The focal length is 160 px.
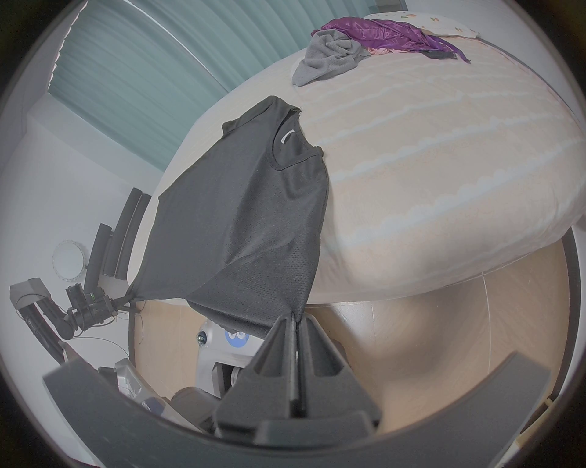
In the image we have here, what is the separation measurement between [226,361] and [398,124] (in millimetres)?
606

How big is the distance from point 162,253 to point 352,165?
45.4cm

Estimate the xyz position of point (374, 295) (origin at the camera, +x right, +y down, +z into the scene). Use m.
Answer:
(0.093, 0.070, 0.161)

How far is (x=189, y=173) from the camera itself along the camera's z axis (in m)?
0.423

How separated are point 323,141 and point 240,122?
322 mm

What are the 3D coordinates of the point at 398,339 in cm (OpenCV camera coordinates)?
(31.8, 32.0, 36.6)

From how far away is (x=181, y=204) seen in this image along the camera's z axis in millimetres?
363

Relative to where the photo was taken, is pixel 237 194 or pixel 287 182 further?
pixel 237 194

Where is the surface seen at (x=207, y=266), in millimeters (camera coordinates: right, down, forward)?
(-127, 48, 216)

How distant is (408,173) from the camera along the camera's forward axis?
0.135 m

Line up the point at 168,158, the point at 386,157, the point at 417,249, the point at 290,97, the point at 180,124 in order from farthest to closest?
the point at 168,158 > the point at 180,124 > the point at 290,97 > the point at 386,157 > the point at 417,249

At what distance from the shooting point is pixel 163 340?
3.030 ft

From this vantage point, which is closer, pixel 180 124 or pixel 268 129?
pixel 268 129

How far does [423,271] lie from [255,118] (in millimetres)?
463

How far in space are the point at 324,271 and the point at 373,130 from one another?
0.195 metres

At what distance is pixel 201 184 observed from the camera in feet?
1.104

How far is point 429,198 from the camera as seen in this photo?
11.7cm

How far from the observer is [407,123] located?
15.3 cm

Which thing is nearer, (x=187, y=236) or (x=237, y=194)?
(x=237, y=194)

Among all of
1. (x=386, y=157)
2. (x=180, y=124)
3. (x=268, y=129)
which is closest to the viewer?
(x=386, y=157)

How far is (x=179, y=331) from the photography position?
861mm

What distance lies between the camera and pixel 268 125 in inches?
11.21

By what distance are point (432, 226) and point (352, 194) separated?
0.085m
